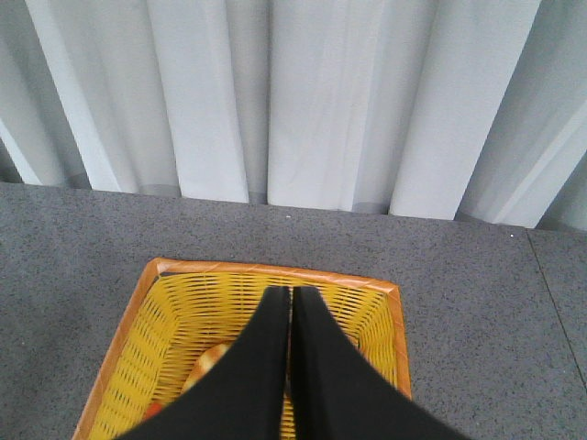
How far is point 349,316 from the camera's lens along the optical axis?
1.727 ft

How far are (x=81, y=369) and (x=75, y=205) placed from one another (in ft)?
0.84

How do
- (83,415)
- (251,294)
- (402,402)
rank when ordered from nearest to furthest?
(402,402) → (83,415) → (251,294)

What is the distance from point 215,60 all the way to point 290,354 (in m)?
0.45

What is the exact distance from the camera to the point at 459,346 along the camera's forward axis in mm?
532

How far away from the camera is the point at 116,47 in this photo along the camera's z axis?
1.737 ft

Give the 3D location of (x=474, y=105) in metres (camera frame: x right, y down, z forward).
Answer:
(0.210, -0.118, 0.518)

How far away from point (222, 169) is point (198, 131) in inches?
2.60

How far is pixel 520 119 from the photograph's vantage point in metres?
0.55

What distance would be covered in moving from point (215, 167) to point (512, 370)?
0.44 metres

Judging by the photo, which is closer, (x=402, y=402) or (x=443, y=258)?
(x=402, y=402)

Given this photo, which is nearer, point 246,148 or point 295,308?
point 295,308

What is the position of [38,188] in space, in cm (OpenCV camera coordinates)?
(-37.2, -3.1, 67.1)

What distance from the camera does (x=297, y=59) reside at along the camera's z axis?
490 millimetres

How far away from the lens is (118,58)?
0.54 m

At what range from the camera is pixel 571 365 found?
524 mm

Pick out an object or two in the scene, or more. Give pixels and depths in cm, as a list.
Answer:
- yellow basket (165, 302): 50.3 cm

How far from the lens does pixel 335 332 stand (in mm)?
86
